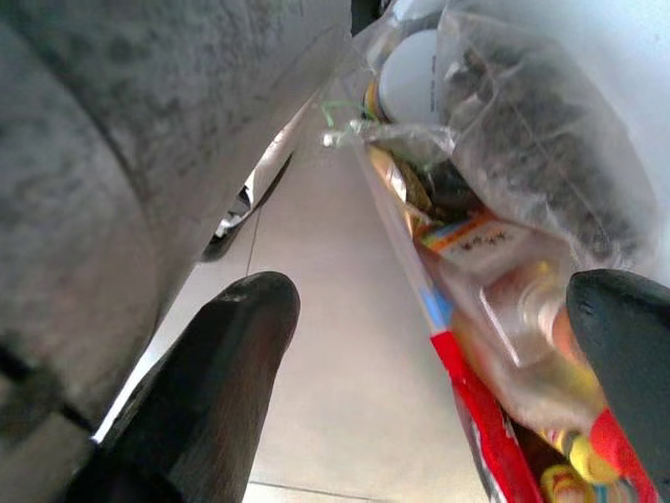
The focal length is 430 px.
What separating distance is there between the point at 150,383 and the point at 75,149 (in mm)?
39

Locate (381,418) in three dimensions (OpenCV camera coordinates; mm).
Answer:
(65, 251, 610)

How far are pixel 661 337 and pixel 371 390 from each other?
1.858 feet

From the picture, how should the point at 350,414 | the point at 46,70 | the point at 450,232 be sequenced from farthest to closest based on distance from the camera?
the point at 350,414
the point at 450,232
the point at 46,70

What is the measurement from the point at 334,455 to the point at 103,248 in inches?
24.78

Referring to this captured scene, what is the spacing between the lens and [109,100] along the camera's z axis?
6.4cm

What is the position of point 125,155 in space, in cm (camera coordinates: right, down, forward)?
(-3.4, -1.4, 6.7)

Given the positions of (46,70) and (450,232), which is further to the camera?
(450,232)

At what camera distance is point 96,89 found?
0.06m

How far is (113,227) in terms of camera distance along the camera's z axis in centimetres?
6.6

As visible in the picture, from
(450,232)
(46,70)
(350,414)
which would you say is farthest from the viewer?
(350,414)

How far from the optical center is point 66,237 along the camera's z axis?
0.06 meters

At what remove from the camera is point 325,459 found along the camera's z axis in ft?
2.02

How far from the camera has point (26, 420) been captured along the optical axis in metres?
0.06

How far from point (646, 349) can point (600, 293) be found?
0.58 inches

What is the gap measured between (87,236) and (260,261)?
558 millimetres

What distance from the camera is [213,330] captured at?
0.235 feet

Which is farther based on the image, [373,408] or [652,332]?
[373,408]

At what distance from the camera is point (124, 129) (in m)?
0.07

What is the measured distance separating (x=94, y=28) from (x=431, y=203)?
29.7 cm

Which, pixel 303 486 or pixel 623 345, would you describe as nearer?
pixel 623 345

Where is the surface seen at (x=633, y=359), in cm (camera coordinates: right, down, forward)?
(5.7, 2.2, 8.1)

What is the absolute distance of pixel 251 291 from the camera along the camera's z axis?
0.09 metres
